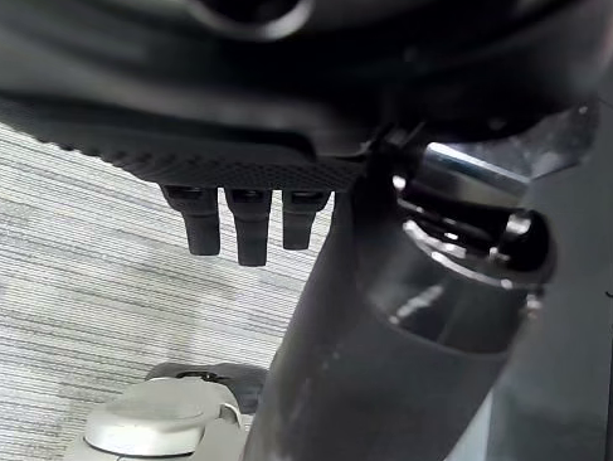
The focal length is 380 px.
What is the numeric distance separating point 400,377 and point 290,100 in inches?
2.18

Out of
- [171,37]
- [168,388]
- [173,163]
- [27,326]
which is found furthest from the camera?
[27,326]

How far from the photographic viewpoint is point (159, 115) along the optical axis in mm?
61

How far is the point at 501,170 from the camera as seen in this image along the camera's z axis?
0.219 feet

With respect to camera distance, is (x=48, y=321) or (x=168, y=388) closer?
(x=168, y=388)

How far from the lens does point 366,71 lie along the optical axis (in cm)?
5.6

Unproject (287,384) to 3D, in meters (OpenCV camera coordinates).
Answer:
(-0.005, 0.039, 0.094)

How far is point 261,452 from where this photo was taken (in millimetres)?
103

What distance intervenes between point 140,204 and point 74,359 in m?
0.24

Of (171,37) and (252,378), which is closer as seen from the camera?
(171,37)

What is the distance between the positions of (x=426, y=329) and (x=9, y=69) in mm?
77

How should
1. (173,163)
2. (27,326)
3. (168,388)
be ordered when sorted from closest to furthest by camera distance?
(173,163)
(168,388)
(27,326)

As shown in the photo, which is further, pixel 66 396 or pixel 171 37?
pixel 66 396

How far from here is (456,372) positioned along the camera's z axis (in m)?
0.07

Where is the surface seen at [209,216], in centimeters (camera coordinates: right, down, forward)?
(-3.5, -0.5, 13.7)

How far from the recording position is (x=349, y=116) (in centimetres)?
6.3

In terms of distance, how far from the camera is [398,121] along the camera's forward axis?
0.210 feet

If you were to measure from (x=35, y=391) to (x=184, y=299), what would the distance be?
23.5 centimetres

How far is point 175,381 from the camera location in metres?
0.32

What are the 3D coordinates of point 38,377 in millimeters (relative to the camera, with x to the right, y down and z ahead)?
(-378, 206, 511)

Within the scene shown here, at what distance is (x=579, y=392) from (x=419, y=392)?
2.295 ft

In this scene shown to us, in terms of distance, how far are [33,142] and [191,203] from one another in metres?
0.57

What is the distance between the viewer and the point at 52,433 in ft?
1.67
